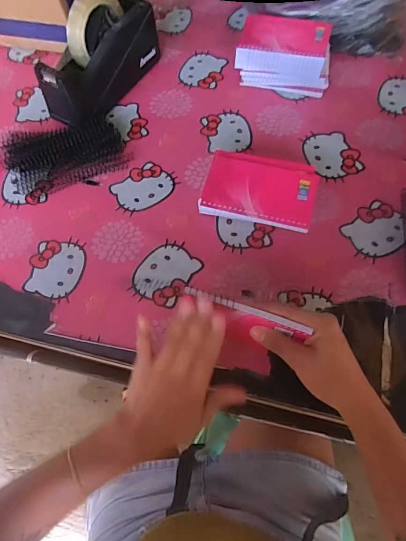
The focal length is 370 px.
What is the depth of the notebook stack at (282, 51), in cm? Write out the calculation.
Opposite edges: (235, 50), (329, 60)
Physical span ≈ 14.6 cm
Apparent span = √((329 − 235)² + (60 − 50)²) = 95 px
Distance = focal length × physical span / apparent span = 370 × 14.6 / 95 = 56.9 cm
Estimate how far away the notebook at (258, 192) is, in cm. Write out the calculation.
Opposite edges: (205, 180), (315, 201)
Physical span ≈ 13.6 cm
Apparent span = √((315 − 205)² + (201 − 180)²) = 112 px
Distance = focal length × physical span / apparent span = 370 × 13.6 / 112 = 44.9 cm
